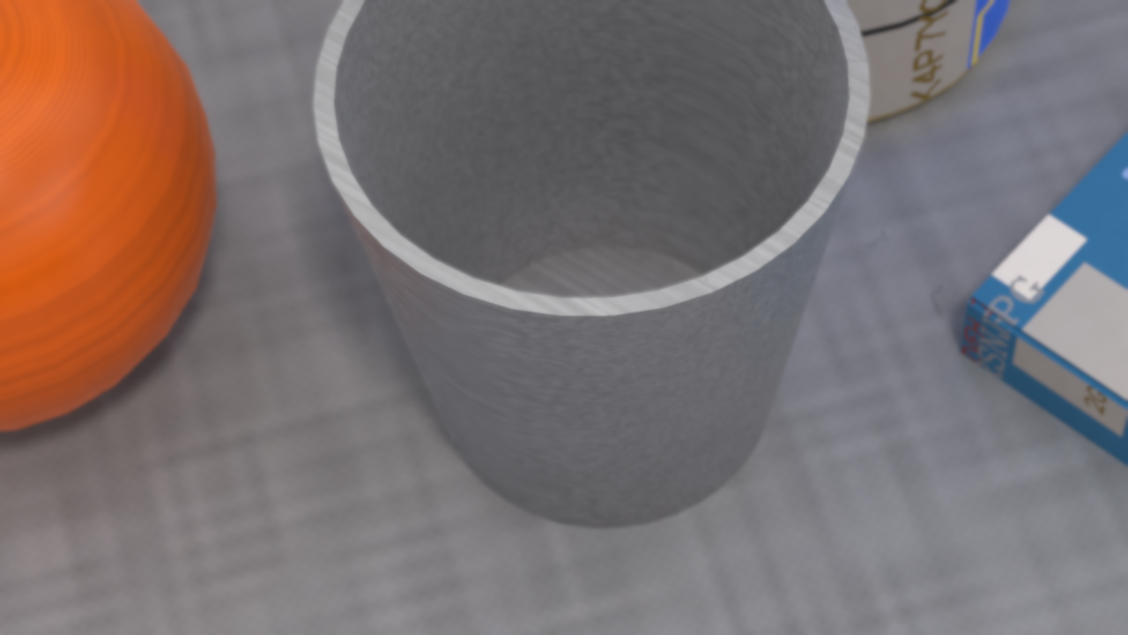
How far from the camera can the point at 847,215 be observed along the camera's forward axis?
48.6 cm

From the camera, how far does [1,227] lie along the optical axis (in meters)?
0.413

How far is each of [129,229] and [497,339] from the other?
0.069 metres

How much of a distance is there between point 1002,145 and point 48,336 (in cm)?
17.5

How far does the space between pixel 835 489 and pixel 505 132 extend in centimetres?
8.0

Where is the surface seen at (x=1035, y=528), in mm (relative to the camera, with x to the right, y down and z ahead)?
(77, 34, 451)

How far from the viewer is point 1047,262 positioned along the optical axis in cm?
45.9

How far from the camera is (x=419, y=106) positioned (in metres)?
0.434

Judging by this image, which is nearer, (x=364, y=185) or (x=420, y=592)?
(x=364, y=185)

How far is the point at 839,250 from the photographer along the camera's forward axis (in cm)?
48.2

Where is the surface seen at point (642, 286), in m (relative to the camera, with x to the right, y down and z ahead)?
(0.014, -0.005, 0.475)

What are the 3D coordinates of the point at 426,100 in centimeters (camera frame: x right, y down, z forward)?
(-2.2, -3.4, 43.5)

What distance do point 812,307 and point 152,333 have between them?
114 mm

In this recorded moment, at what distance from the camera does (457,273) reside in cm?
38.3

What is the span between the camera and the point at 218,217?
49.1 cm

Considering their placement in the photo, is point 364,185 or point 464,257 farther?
point 464,257

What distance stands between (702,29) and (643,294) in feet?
0.232

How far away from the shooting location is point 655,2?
0.436m

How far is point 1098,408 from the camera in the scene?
1.477 feet
